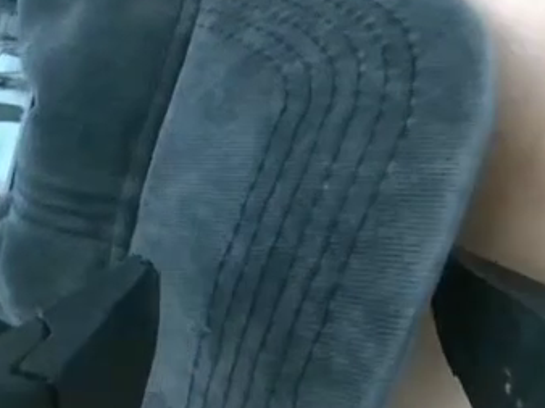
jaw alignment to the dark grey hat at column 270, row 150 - 0.00 m left, 0.02 m up
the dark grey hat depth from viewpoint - 0.11 m
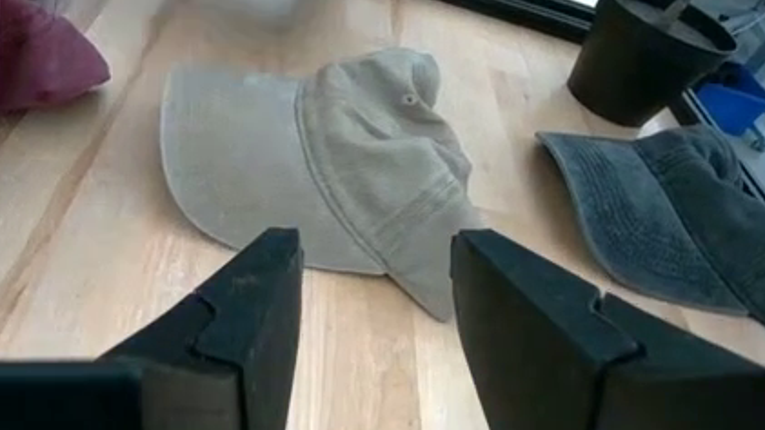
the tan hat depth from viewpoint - 0.32 m
